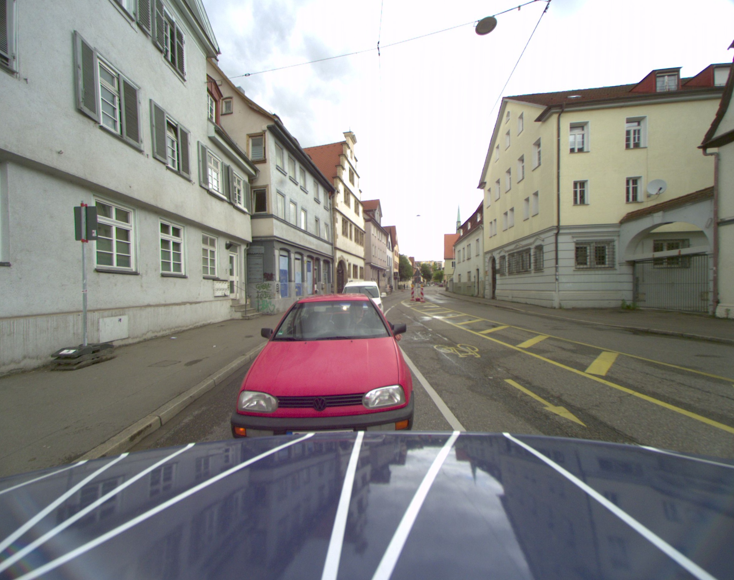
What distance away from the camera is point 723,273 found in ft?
34.9

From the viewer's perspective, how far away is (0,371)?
4307mm

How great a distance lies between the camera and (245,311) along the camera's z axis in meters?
12.6

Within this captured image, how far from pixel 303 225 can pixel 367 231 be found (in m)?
19.9

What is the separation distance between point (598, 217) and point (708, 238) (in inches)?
180

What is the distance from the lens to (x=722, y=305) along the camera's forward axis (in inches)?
420

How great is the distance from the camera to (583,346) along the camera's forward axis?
7.35 m

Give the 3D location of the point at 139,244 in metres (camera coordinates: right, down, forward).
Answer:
(-5.95, -1.18, 7.23)

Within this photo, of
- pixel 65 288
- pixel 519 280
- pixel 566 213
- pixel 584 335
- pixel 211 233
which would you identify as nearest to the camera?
pixel 65 288

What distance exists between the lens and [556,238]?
15763mm

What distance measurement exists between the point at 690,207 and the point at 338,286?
21323 mm

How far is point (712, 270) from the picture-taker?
11.1 meters

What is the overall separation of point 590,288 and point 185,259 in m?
19.1

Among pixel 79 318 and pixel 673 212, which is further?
pixel 673 212

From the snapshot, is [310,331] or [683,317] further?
[683,317]

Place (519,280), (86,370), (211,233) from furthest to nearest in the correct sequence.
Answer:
1. (519,280)
2. (211,233)
3. (86,370)

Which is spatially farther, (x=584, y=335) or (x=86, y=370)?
(x=584, y=335)

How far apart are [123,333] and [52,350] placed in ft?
4.94

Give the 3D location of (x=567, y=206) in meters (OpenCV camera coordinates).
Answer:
(10.76, -4.49, 15.50)

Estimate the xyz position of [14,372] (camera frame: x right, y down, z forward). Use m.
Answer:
(-5.72, 1.33, 4.46)

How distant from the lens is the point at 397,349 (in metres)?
3.89

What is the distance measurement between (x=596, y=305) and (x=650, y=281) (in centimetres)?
295

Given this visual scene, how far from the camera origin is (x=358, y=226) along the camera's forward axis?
3103cm
